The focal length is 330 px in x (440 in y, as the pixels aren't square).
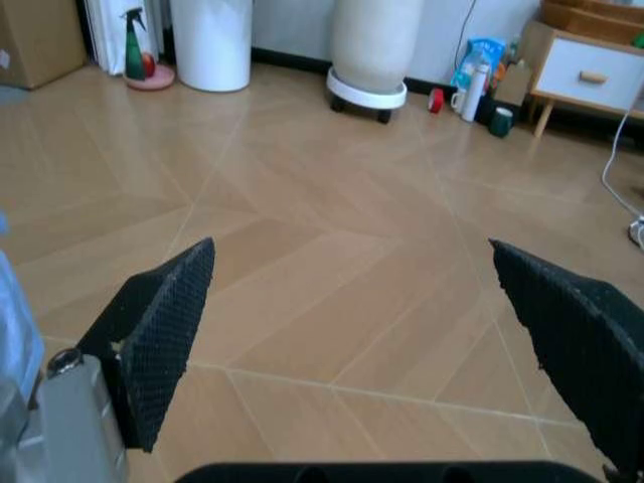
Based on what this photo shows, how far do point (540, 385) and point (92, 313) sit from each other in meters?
0.956

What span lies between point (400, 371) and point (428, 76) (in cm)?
165.7

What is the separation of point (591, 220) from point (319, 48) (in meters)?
1.492

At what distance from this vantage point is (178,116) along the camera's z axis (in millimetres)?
1313

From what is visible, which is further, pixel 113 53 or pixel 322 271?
pixel 113 53

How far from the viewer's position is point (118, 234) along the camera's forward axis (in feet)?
2.674

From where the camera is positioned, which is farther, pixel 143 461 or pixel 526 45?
pixel 526 45

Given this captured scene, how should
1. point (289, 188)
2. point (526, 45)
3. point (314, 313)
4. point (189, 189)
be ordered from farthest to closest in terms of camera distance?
point (526, 45), point (289, 188), point (189, 189), point (314, 313)

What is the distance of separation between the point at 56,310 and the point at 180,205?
0.360m

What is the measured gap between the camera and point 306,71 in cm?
194.7

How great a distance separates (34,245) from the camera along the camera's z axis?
757 millimetres

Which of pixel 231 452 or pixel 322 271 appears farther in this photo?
pixel 322 271

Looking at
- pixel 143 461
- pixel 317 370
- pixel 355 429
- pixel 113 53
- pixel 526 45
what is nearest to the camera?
pixel 143 461

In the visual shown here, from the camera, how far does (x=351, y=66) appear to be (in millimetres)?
1464

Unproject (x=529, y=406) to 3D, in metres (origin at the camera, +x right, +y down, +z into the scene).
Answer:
(0.436, 0.251, 0.666)

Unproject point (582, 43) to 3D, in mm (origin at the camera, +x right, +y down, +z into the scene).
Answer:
(1237, -705, 1510)

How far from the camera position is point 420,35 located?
1848 millimetres

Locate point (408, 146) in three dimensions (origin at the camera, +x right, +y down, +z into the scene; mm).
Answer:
(391, -322, 1430)

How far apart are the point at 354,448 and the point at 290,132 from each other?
102.6cm

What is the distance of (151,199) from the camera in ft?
3.046

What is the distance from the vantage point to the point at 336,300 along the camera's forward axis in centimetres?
77.7

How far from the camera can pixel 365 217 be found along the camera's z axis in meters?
1.019

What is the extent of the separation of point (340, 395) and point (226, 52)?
1.309 m
